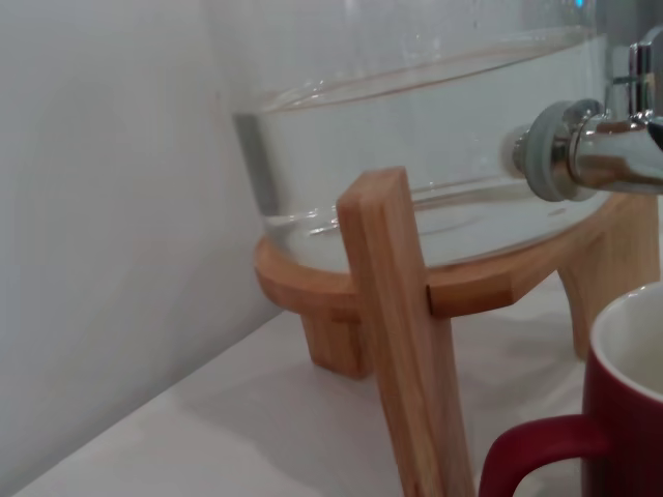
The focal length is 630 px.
Which is closer: the red cup at 622,403, the faucet at 597,149?
Answer:
The red cup
Checking: how far is the point at 428,194 from my camera right now?
Answer:
About 211 mm
I need to know which is nearer the camera, the point at 312,284 or the point at 323,476.
Answer:
The point at 312,284
Between the point at 577,436 and the point at 535,167, how much farther out is the latter?
Answer:
About 37 mm
Tell me how far into the scene the point at 550,241 sits, measured from the camera.
Answer:
About 219 mm
For this image, determine the depth of the point at 462,234.
Answer:
About 215 mm
How far off is the point at 550,241 from the faucet at 597,149?
Answer:
About 39 mm
How far apart are the red cup at 622,403 and the point at 462,234 in real space, point to point?
Answer:
About 76 mm
